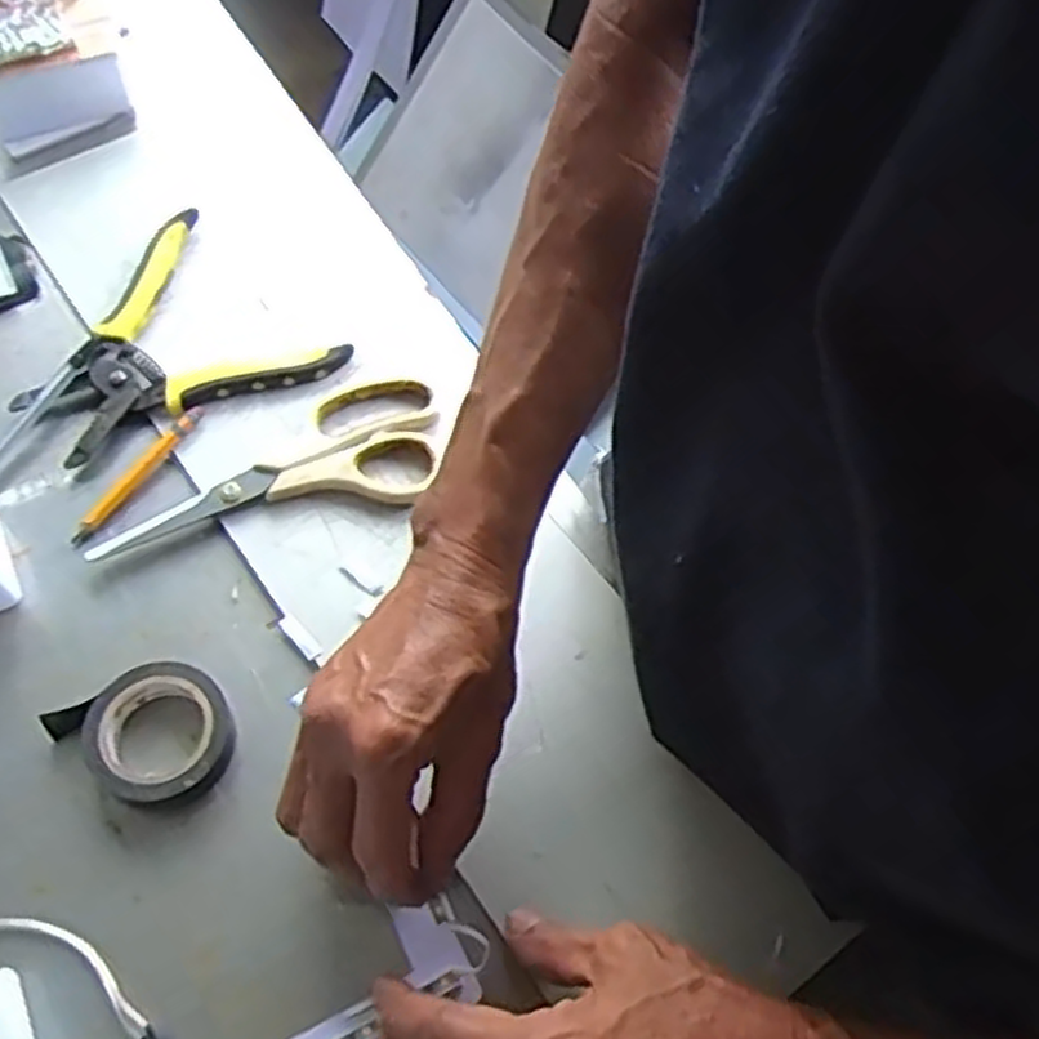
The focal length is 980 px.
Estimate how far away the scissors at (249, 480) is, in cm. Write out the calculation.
Opposite edges: (87, 551), (423, 489)
Physical size parallel to the image plane ≈ 17.7 cm
Size in pixels = √((423 − 87)² + (551 − 489)²) = 342 px
Depth = focal length × physical size / size in pixels = 980 × 17.7 / 342 = 50.7 cm
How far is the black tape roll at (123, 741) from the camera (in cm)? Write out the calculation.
Opposite edges: (89, 770), (226, 698)
Physical size parallel to the image plane ≈ 6.9 cm
Size in pixels = √((226 − 89)² + (770 − 698)²) = 155 px
Depth = focal length × physical size / size in pixels = 980 × 6.9 / 155 = 43.6 cm
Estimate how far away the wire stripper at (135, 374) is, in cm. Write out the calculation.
Opposite edges: (197, 218), (0, 446)
Physical size parallel to the image plane ≈ 16.6 cm
Size in pixels = √((197 − 0)² + (446 − 218)²) = 301 px
Depth = focal length × physical size / size in pixels = 980 × 16.6 / 301 = 54.0 cm
